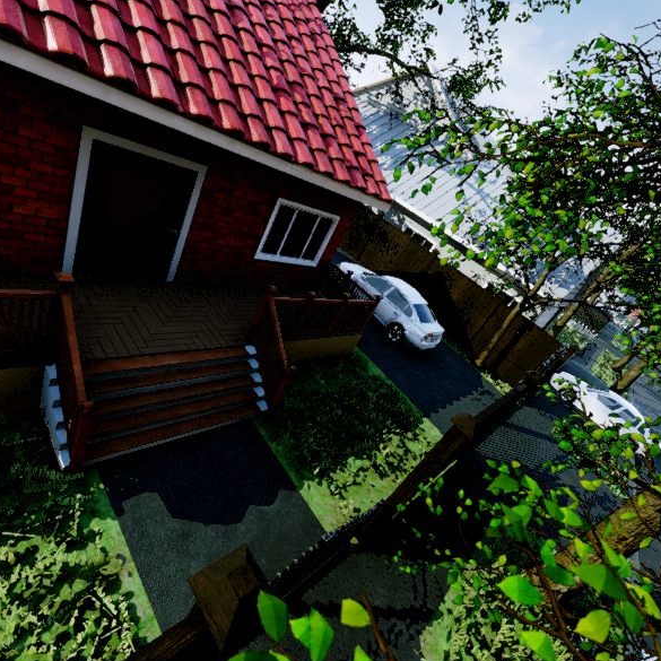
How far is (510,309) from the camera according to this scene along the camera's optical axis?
1350 cm

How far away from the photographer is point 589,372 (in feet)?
77.3

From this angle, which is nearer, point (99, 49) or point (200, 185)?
point (99, 49)

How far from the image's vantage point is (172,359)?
535 centimetres

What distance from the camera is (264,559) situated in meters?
4.42

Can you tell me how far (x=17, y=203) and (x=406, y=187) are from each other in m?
16.4

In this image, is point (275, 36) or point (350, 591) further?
point (275, 36)

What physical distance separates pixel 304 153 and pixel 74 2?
3.35 m

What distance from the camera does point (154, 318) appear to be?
19.3ft

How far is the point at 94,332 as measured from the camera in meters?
5.04

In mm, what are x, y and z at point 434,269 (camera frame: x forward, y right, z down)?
(15350, 4423, -2572)

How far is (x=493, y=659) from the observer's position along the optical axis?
185 inches

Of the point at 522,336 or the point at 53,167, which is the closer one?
the point at 53,167

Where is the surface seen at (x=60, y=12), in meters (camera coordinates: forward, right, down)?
(3.88, -2.77, -3.25)

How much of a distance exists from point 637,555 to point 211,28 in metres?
14.4

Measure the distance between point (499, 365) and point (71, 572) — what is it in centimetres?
1378

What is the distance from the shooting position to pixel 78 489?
407cm

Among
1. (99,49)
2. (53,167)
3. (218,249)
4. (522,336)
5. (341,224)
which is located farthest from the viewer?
(522,336)

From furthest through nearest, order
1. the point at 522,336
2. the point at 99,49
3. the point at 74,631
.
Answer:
the point at 522,336, the point at 99,49, the point at 74,631

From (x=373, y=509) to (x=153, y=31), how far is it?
6668 millimetres

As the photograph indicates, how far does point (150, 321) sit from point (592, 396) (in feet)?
55.4

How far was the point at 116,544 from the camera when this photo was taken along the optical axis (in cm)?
383

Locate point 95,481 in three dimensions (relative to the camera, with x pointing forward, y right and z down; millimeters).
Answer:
(4220, -2739, 1771)
